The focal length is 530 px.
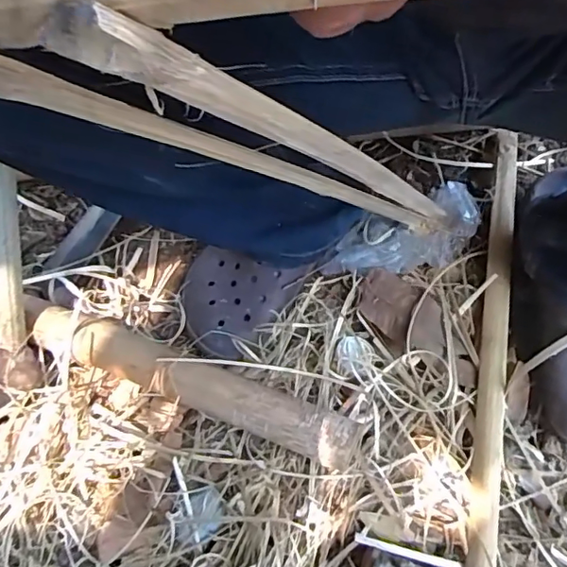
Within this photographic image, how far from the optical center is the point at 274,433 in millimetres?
460

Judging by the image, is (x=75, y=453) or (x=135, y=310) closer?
(x=75, y=453)

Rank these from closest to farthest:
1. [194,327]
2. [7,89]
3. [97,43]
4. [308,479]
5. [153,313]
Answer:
[97,43] < [7,89] < [308,479] < [194,327] < [153,313]

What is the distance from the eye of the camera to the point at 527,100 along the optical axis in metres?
0.371

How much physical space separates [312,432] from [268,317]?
127 millimetres

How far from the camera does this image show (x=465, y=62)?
35.4cm

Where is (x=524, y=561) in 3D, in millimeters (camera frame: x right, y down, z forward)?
(202, 234, 437)

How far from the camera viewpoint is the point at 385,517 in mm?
457

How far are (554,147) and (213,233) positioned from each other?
16.93 inches

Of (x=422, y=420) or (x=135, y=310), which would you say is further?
(x=135, y=310)

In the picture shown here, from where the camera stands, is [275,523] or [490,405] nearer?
[275,523]

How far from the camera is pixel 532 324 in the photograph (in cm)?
49.9

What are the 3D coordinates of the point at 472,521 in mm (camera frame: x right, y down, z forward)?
(160, 202, 444)

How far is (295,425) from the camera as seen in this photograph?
0.454 metres

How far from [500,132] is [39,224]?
0.552 meters

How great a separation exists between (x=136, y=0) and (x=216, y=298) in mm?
411

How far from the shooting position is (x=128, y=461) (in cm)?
48.1

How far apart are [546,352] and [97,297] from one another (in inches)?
17.82

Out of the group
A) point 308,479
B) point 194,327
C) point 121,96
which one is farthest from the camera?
point 194,327

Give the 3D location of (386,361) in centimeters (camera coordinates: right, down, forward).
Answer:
(10.2, 7.7, 52.1)

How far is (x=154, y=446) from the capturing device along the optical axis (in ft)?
1.590

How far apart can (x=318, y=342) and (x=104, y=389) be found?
21.6 centimetres

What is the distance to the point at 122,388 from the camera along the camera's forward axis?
1.746 feet
